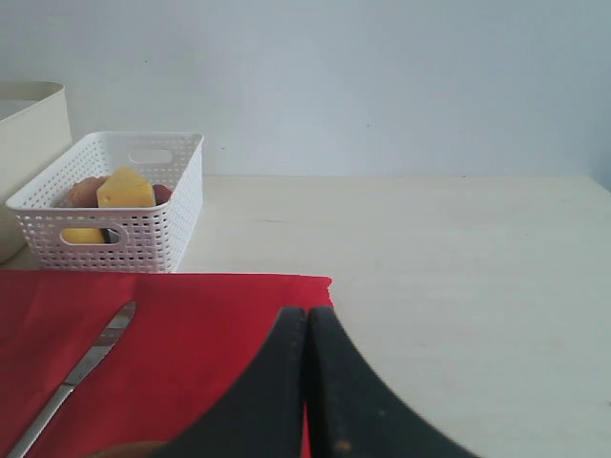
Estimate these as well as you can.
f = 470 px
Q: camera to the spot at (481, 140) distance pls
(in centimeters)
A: 67.8
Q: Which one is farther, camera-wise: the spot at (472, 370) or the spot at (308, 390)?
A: spot at (472, 370)
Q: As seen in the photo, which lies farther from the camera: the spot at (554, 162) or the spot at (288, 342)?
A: spot at (554, 162)
